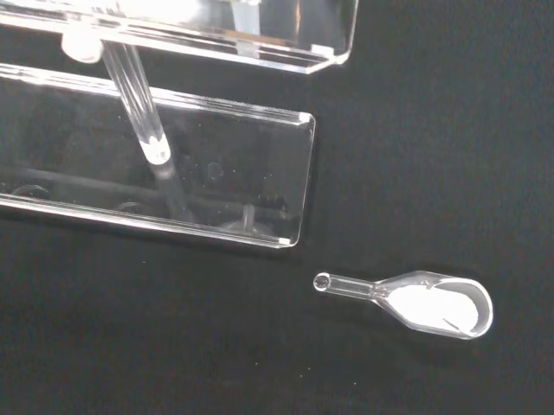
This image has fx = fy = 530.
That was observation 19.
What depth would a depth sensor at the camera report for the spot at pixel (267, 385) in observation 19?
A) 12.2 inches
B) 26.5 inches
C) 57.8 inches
A
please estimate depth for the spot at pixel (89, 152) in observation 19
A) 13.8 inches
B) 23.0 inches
A
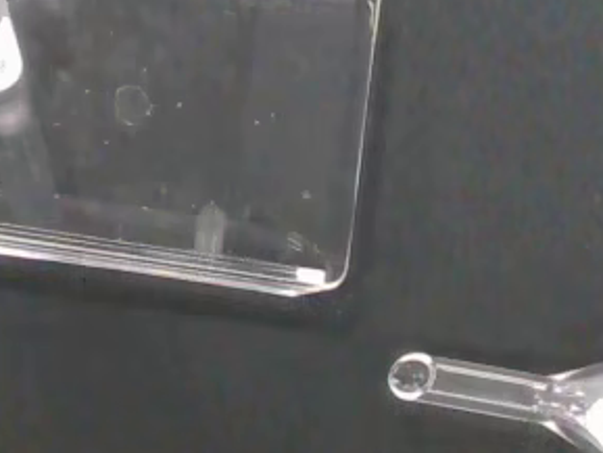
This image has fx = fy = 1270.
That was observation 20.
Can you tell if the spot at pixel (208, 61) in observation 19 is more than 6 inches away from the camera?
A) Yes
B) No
A
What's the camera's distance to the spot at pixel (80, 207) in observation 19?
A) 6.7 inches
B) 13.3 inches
B
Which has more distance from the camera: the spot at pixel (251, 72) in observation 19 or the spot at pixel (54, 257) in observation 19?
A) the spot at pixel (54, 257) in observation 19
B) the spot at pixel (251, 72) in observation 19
B
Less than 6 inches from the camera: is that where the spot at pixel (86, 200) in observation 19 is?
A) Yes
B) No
B
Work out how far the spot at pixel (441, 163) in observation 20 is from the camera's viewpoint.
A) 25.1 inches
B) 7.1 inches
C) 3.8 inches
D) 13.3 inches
D
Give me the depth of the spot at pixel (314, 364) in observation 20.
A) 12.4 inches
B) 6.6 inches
A
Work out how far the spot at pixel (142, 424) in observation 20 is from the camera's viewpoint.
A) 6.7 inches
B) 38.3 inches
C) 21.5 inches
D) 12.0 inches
D
